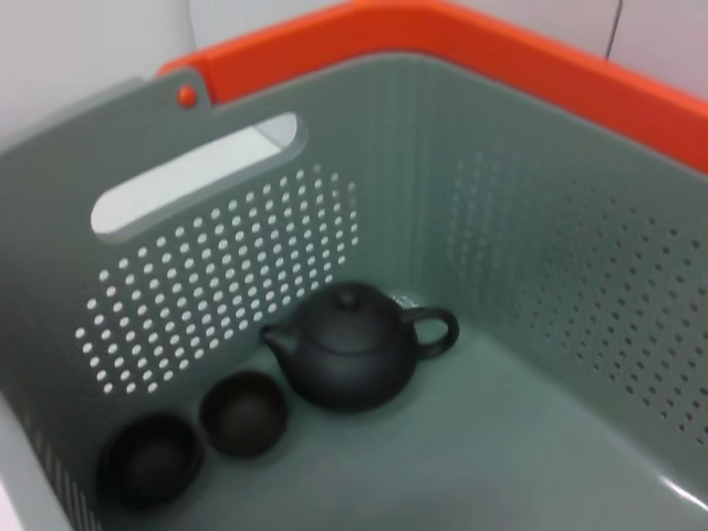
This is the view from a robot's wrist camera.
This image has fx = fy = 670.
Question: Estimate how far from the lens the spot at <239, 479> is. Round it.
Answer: 36 cm

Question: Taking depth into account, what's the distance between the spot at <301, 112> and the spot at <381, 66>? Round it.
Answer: 5 cm

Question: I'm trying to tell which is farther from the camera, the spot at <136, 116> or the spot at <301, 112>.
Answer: The spot at <301, 112>

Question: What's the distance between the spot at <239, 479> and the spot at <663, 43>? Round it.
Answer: 31 cm

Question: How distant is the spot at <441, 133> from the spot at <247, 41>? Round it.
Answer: 12 cm

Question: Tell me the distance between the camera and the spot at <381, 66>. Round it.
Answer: 34 cm

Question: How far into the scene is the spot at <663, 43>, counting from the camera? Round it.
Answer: 32 cm

